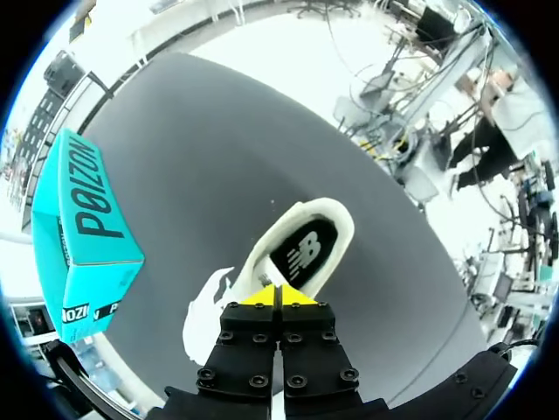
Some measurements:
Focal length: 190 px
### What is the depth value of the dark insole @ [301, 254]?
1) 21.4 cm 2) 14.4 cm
1) 21.4 cm

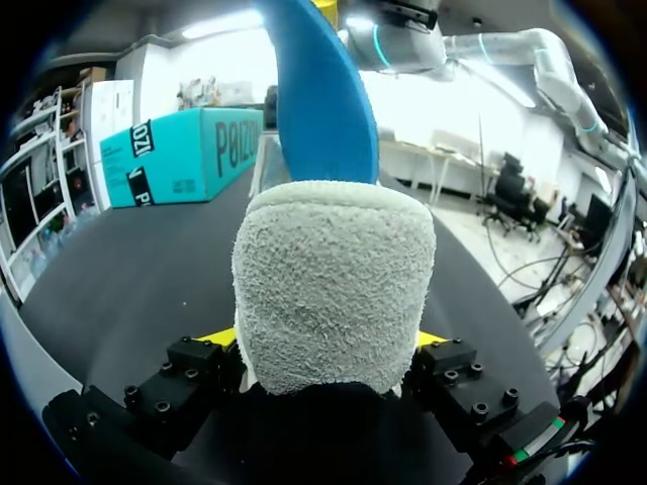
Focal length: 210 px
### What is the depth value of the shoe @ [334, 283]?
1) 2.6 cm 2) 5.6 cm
2) 5.6 cm

